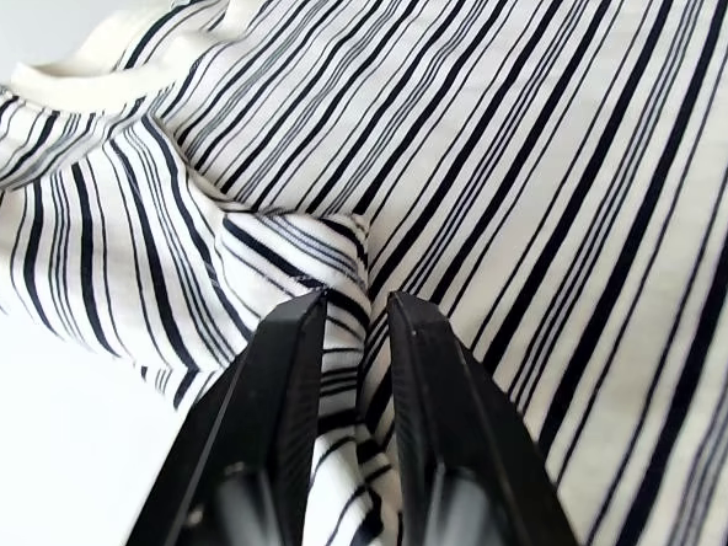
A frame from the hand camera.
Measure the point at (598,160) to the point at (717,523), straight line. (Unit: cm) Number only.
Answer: 9.7
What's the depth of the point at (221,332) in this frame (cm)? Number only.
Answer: 10.5
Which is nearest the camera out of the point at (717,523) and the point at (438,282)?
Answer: point at (717,523)
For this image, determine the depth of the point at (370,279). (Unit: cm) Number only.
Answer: 11.2
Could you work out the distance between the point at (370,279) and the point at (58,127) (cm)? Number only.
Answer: 16.8
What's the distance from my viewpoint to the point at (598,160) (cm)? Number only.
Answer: 11.7
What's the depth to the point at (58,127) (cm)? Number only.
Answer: 17.2
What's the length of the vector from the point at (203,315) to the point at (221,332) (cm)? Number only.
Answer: 0.9
